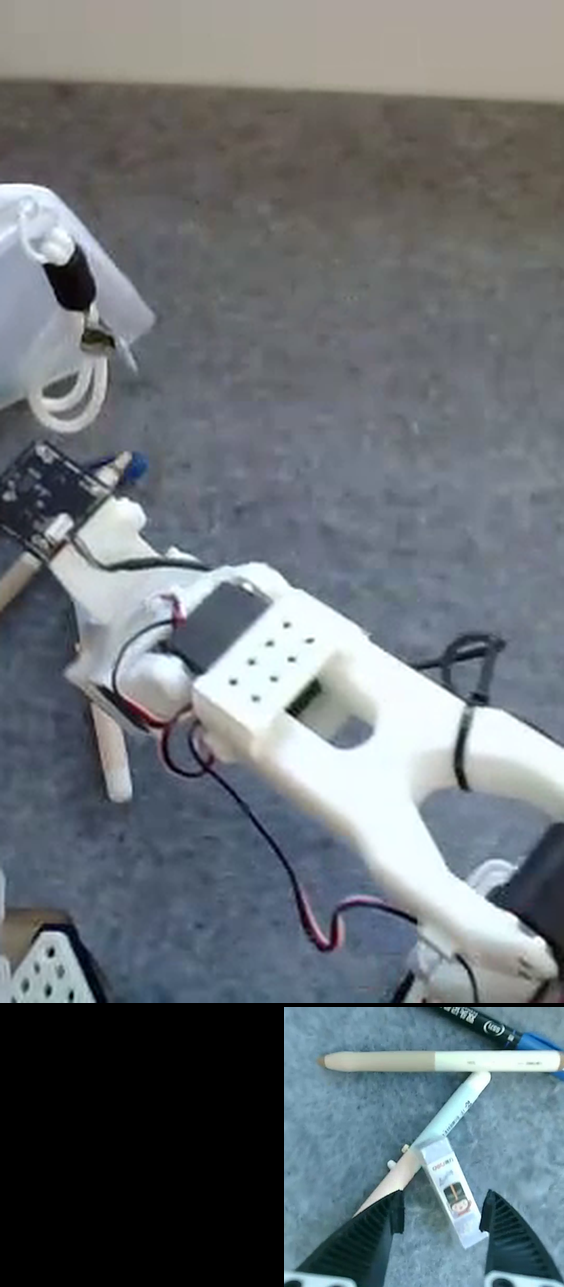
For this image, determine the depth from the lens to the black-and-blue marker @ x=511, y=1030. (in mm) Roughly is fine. 148
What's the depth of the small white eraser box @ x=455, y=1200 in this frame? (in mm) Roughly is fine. 140
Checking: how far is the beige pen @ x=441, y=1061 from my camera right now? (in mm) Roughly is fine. 144
